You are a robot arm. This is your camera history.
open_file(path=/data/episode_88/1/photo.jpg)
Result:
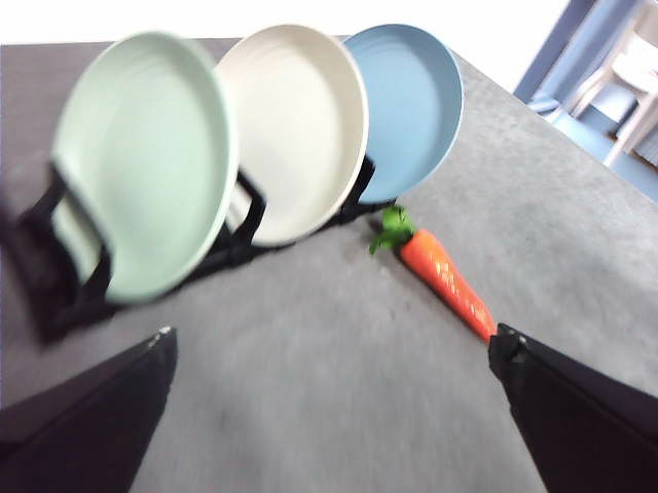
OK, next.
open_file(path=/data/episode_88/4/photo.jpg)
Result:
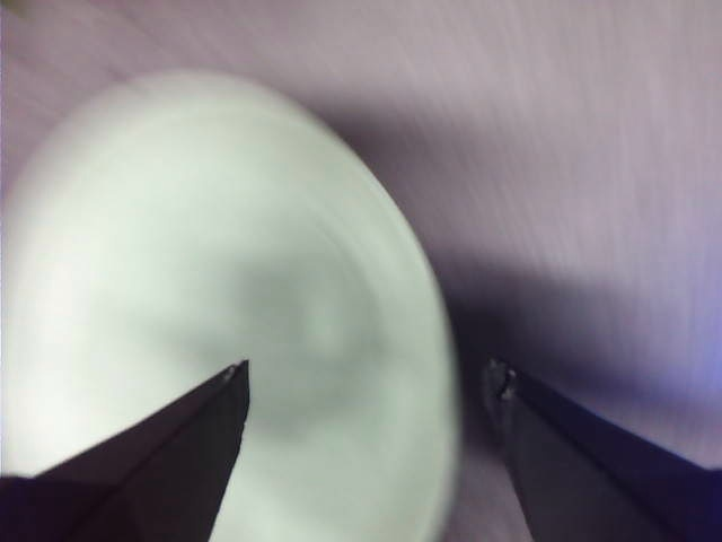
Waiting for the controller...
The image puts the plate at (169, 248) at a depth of 20.7 cm.
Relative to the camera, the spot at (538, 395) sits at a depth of 9.6 cm.
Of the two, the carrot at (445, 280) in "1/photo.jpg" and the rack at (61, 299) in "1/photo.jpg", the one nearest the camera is the rack.
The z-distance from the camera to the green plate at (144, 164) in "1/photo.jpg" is 38.3 cm.
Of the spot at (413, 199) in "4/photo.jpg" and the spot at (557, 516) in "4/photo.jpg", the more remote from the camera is the spot at (413, 199) in "4/photo.jpg".
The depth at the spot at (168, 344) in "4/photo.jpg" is 20.7 cm.
